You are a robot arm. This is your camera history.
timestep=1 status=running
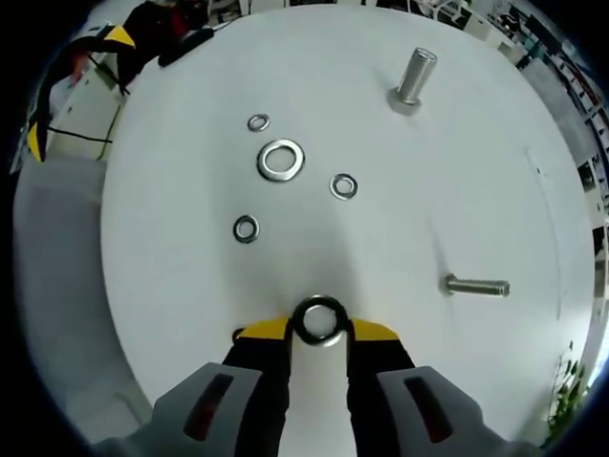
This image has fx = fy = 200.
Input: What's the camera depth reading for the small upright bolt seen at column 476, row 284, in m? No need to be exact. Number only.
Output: 0.09
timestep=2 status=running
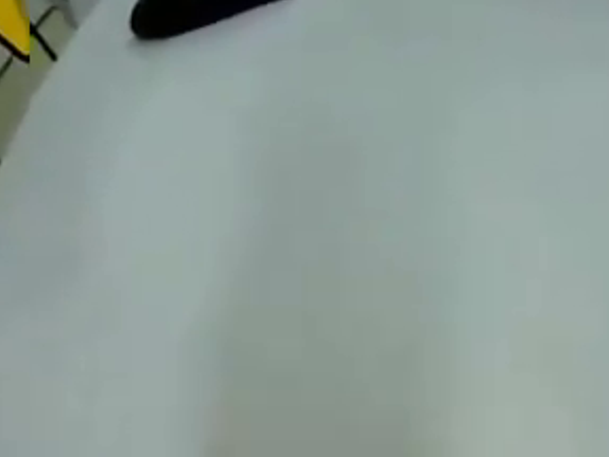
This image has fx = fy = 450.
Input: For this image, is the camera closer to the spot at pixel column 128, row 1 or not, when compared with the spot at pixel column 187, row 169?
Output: no
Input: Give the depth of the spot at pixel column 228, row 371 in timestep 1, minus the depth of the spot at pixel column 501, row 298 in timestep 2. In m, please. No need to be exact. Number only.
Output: -0.11
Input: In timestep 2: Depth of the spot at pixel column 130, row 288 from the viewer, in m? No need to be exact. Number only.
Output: 0.18
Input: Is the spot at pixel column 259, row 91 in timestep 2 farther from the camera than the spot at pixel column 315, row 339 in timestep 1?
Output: yes
